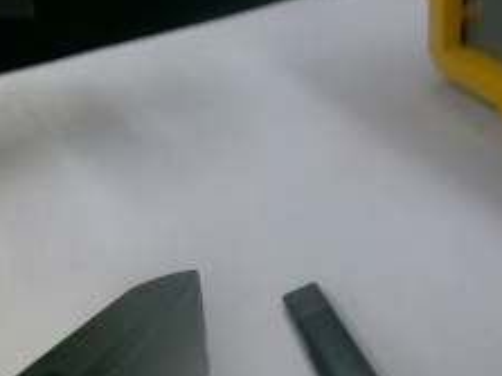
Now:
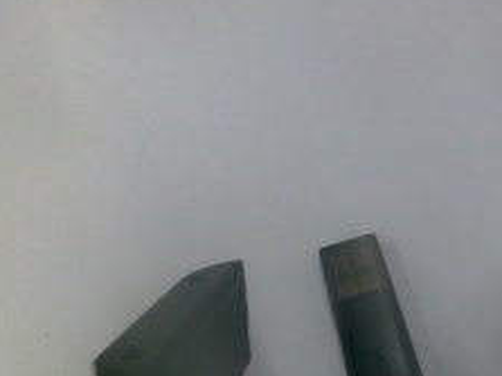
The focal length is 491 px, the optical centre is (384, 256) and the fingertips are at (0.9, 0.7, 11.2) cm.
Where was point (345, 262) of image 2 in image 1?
[299, 298]
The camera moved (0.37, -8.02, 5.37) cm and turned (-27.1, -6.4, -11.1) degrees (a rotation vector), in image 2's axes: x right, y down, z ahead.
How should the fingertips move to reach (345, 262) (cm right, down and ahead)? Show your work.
In image 1: (299, 298)
Lens distortion: small
Corrected for the turn = (299, 298) rotated by (27.1, 6.4, 11.1) degrees = (368, 44)
Parallax in y = 44 - 262 = -218 px
Pixels from centre = 44 - 256 = -212 px
Depth = (focal length × move down - pixels from centre × move ahead) / parallax = (491 × (-8.02) - (-212) × 5.37) / (-218) = (-3937.82 - (-1138.44)) / (-218) = -2799.38 / (-218) = 12.8 cm
Right of the camera = (x - centre x) × depth / focal length = (345 - 384) × 12.8 / 491 = -1.0 cm
Down from the camera = (y - centre y) × depth / focal length = (262 - 256) × 12.8 / 491 = 0.2 cm
From the fingertips = (right, down, depth) - fingertips = (-1.0, 0.2, 12.8) - (0.9, 0.7, 11.2) = (-1.9, -0.5, 1.6) cm
Would the fingertips close on that exact spot? no
